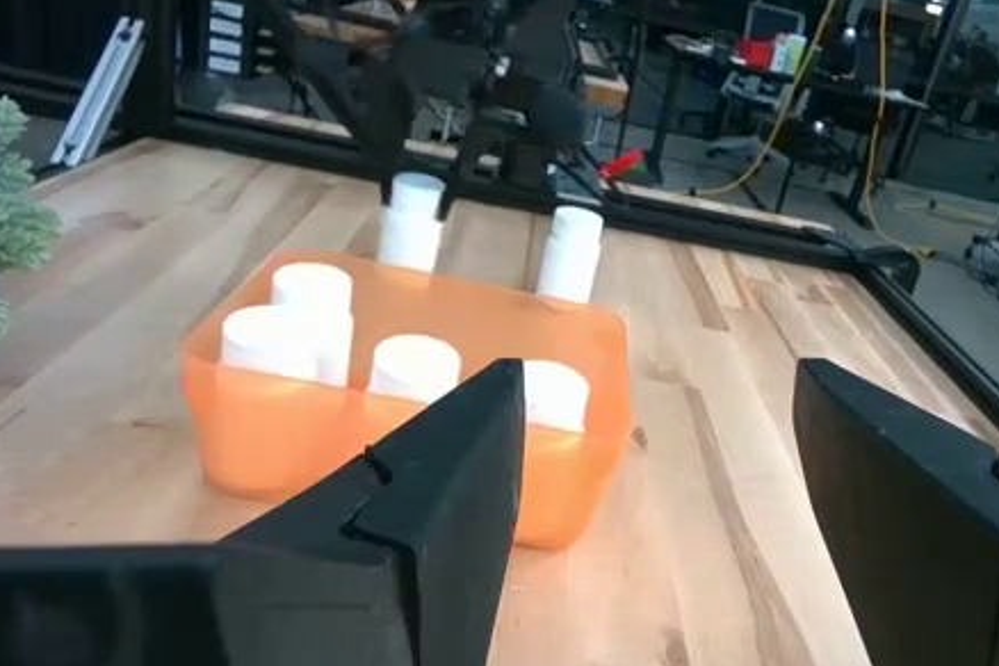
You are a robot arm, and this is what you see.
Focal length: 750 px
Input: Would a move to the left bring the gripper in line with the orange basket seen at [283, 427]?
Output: Yes
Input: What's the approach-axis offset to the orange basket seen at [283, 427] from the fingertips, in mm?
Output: 158
